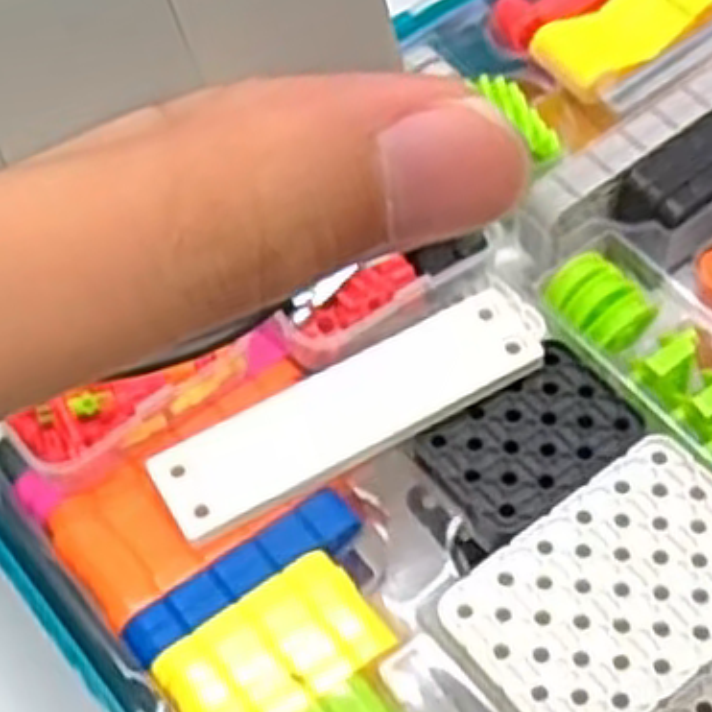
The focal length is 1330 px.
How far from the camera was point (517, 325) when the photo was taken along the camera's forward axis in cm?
34.6

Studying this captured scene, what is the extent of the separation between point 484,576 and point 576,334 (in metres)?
0.075

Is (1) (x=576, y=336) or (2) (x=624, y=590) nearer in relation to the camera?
(2) (x=624, y=590)

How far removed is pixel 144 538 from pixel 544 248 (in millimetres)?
138

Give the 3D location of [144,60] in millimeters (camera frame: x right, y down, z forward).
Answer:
(-19, -26, 119)

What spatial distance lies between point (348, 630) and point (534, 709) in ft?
0.150

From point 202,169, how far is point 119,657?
0.703ft

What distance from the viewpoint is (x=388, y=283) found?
1.116ft

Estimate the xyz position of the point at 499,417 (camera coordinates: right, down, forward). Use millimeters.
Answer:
(36, 16, 335)

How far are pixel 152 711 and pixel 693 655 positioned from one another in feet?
0.404

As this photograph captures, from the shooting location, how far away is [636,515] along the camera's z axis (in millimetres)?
319

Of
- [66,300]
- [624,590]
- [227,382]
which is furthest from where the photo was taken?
[227,382]

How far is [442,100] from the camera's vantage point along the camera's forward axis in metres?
0.118

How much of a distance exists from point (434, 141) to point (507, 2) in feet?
1.037

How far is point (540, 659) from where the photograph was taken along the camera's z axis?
0.301 meters

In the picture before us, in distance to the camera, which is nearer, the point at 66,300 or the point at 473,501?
the point at 66,300

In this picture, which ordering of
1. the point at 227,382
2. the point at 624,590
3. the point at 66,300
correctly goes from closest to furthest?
the point at 66,300 → the point at 624,590 → the point at 227,382

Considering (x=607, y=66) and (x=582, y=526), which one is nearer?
(x=582, y=526)

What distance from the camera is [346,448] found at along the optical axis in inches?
13.00

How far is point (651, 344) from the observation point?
0.358m

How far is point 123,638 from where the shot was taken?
309 mm

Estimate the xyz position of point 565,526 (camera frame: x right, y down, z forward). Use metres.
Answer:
(0.050, 0.041, 0.318)

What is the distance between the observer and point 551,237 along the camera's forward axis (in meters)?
0.372
